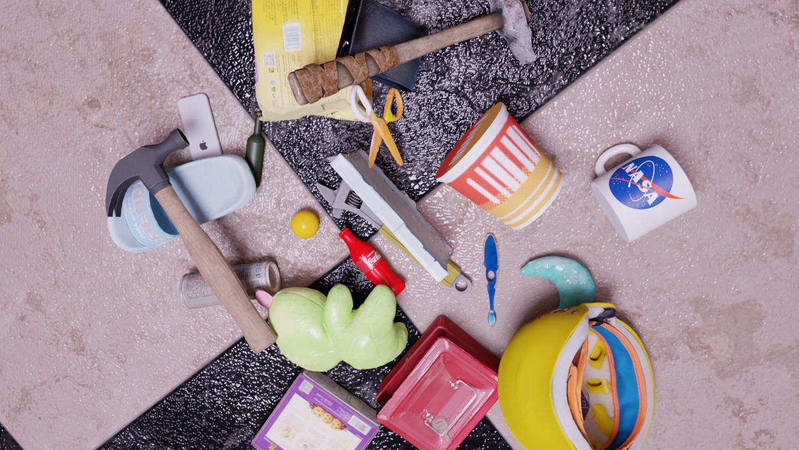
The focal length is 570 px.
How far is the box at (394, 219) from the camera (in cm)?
74.2
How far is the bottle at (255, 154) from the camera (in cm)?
80.7
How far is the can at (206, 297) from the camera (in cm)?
83.2
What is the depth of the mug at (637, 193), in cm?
73.0
